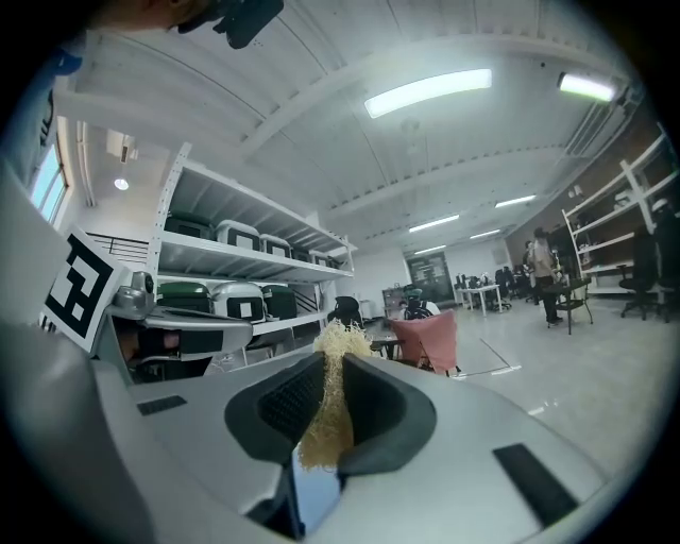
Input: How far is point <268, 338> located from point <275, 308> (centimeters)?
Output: 96.5 centimeters
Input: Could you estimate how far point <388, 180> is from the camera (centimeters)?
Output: 233.8 centimeters
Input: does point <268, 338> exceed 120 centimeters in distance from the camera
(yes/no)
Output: yes
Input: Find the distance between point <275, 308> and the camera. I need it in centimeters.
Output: 103.3 centimeters
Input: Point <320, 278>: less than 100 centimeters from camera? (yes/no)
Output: no
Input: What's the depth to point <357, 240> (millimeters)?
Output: 4665 millimeters
